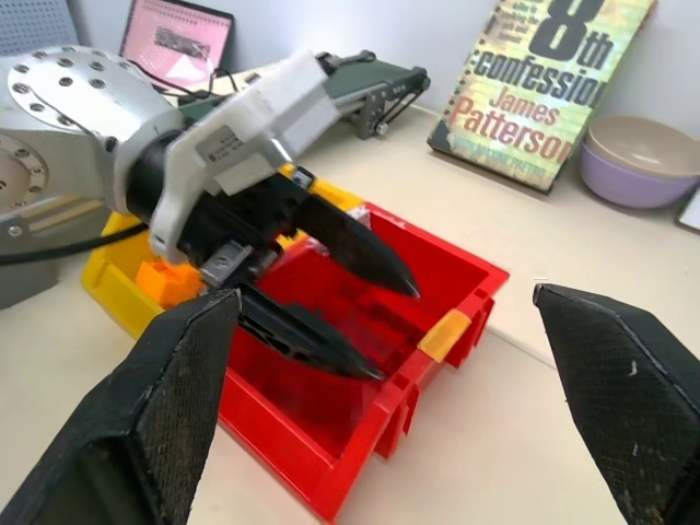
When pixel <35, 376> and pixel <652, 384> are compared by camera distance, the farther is pixel <35, 376>.
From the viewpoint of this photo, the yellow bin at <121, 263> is 31.5 centimetres away.
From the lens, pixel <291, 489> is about 23.9 centimetres away.
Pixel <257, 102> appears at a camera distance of 14.6 centimetres.
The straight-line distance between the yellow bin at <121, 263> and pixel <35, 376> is 9.3 centimetres.
